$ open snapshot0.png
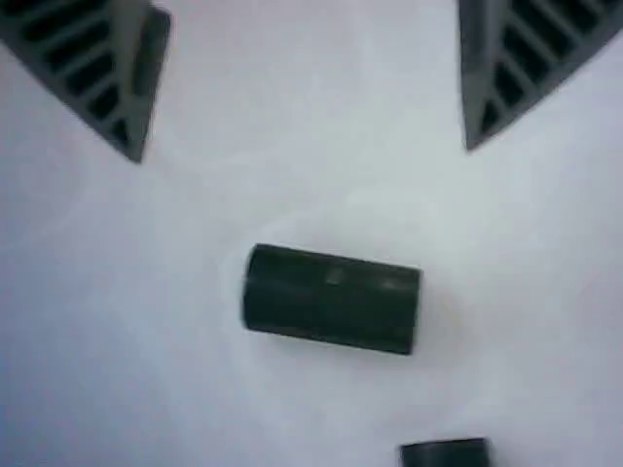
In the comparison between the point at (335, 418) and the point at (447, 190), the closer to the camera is the point at (447, 190).
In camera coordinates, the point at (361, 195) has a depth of 201 millimeters.
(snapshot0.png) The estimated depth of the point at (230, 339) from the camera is 221 millimeters.
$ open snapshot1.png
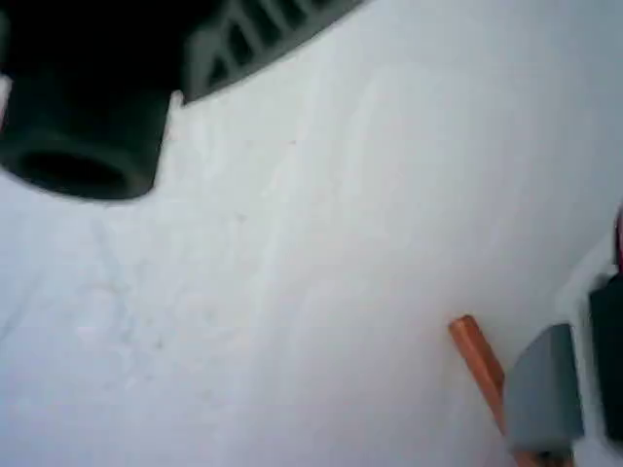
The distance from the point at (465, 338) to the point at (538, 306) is 60 millimeters.
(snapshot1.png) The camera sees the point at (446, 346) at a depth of 297 millimeters.
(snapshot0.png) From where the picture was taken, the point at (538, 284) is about 211 millimeters away.
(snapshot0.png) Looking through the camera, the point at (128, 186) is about 201 millimeters away.
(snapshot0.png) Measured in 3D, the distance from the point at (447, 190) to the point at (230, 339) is 126 millimeters.
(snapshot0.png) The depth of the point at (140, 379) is 227 millimeters.
